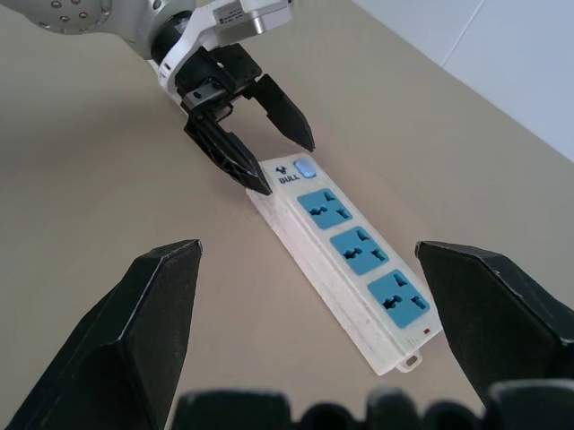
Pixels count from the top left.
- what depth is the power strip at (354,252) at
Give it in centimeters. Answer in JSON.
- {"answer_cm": 25.9}
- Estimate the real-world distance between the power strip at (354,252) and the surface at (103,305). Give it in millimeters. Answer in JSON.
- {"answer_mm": 213}
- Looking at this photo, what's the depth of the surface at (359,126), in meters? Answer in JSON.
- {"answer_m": 0.425}
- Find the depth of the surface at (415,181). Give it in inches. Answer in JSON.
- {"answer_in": 15.4}
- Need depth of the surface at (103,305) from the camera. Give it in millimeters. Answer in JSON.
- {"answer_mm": 65}
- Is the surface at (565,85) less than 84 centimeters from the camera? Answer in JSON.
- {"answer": true}
